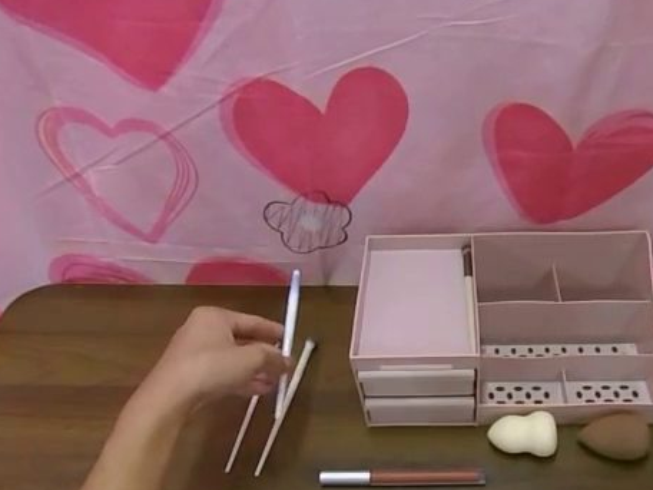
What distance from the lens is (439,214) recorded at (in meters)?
0.629

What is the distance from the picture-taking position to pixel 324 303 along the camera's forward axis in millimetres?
700

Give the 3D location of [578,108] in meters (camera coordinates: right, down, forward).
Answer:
(0.199, -0.121, 0.511)

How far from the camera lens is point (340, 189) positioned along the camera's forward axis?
2.071 ft

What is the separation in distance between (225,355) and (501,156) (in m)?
0.292

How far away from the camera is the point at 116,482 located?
39.4cm

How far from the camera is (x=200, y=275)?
2.463ft

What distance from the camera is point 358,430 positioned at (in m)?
0.570

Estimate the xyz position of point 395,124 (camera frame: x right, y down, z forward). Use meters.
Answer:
(0.059, -0.113, 0.569)

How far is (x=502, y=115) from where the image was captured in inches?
21.14

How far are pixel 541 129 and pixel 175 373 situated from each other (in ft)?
1.146

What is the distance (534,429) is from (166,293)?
1.475ft

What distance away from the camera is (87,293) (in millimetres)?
789

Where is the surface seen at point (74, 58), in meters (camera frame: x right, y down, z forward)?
(-0.199, -0.166, 0.588)

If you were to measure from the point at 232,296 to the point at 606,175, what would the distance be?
0.443 metres

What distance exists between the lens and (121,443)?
16.08 inches

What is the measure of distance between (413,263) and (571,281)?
0.153 m
